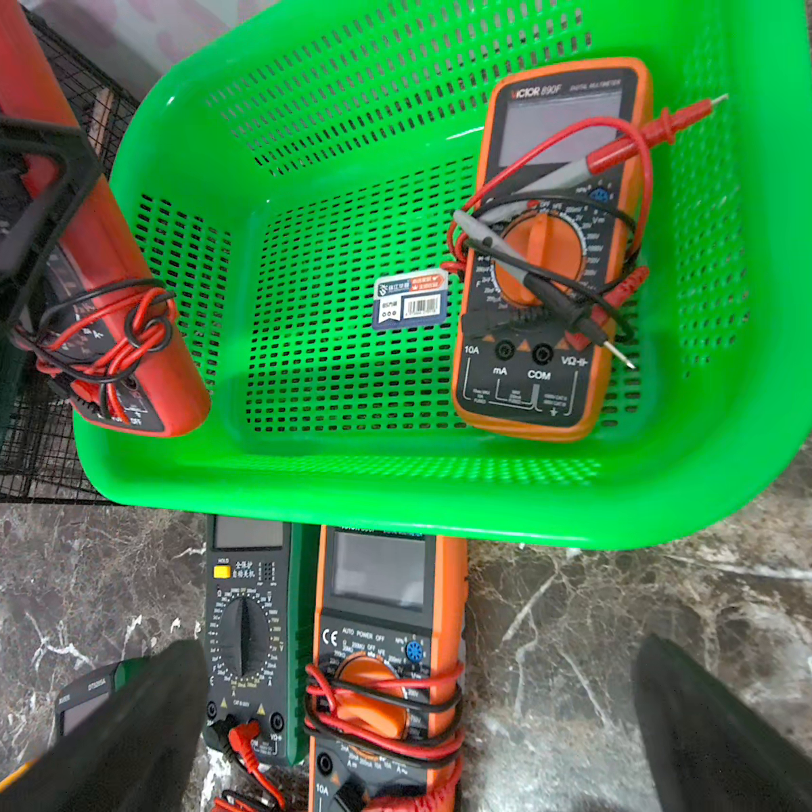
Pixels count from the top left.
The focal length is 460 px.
To slide the barcode label @ (411,298) away from the orange multimeter @ (547,246), which way do I push it, left or right, from the camera's view? Answer: Left
If we keep only the pixel columns to the right of the red multimeter @ (104,282)'s center, is the orange multimeter @ (547,246)'s center kept? Answer: Yes
